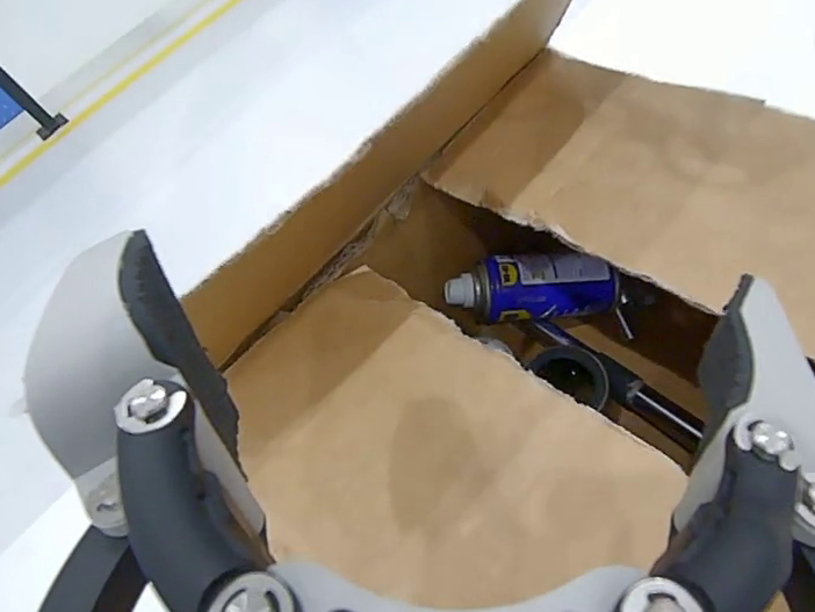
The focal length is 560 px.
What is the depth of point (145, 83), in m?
2.484
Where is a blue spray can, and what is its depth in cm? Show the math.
Pixel: (542, 286)
Opposite edges: (443, 293), (620, 285)
Size in the image = sqrt((620 - 443)**2 + (293 - 285)**2) = 177 px
Actual size ~ 11.6 cm
Distance from the camera = focal length * actual size / size in the image = 560 * 11.6 / 177 = 36.7 cm
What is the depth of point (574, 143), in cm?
30.9
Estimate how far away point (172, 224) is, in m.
1.782
